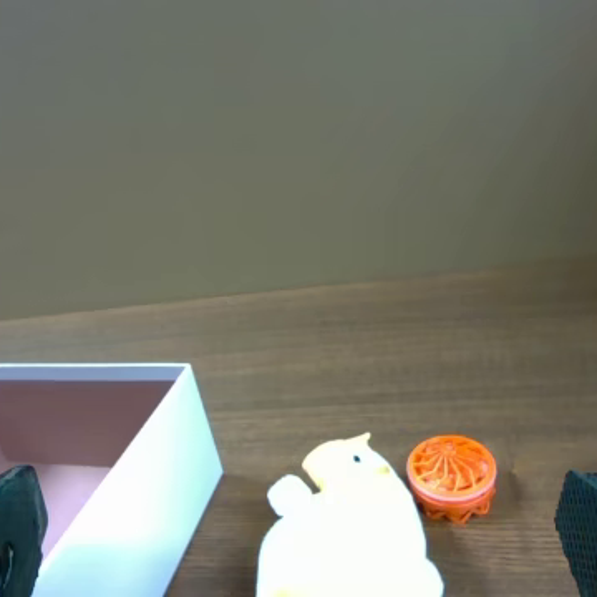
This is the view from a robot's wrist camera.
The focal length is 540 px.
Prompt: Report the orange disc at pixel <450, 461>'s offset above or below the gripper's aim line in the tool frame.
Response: For the arm to point straight at the orange disc at pixel <450, 461>, its up/down shift in the gripper's own frame is 6.1 inches down.

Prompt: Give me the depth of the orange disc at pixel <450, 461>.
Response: The depth is 12.8 inches.

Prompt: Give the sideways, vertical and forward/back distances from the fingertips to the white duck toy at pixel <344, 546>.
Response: About 0.5 inches right, 5.1 inches down and 4.0 inches forward.

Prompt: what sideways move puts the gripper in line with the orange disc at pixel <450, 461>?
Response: Should be 3.2 inches right.

